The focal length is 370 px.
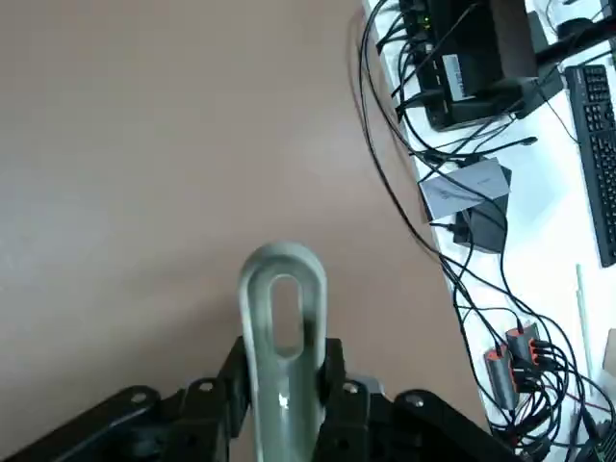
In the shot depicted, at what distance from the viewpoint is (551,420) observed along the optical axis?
0.690 m

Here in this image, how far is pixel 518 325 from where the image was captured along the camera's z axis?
0.669 m

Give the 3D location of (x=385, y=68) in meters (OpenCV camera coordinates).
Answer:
(0.117, -0.258, 0.571)

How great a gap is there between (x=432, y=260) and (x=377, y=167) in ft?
0.562

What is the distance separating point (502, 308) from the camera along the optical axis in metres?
0.659

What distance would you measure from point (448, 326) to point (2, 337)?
56.7cm

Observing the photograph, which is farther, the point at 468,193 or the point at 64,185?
the point at 468,193

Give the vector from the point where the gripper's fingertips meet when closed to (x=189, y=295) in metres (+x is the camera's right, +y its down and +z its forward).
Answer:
(-0.127, 0.015, 0.264)

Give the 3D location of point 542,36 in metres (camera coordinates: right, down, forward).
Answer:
(0.462, -0.398, 0.735)

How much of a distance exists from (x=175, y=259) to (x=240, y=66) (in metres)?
0.250

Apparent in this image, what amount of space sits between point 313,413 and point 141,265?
32.0cm

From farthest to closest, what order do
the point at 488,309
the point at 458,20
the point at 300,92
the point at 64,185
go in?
the point at 488,309 → the point at 458,20 → the point at 300,92 → the point at 64,185

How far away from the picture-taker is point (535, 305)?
70.4cm

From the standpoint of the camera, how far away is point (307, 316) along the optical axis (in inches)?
5.09

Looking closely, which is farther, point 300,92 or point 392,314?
point 392,314

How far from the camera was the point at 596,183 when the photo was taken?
2.617ft

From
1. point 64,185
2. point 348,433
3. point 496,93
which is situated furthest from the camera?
point 496,93

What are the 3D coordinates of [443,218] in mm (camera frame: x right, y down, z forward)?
(217, -30, 607)

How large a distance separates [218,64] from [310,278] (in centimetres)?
41.1

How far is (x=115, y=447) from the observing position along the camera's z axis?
95mm

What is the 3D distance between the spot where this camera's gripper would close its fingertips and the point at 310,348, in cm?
2.6

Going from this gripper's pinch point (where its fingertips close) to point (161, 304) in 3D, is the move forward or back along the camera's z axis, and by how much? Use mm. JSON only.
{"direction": "forward", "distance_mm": 250}

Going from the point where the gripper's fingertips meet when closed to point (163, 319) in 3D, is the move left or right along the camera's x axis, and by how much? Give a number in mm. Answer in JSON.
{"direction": "left", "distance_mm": 152}

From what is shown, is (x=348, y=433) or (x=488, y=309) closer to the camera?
(x=348, y=433)

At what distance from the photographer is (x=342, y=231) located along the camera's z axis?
517mm

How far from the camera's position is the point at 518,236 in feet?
2.270

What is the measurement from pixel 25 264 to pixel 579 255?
94.4 centimetres
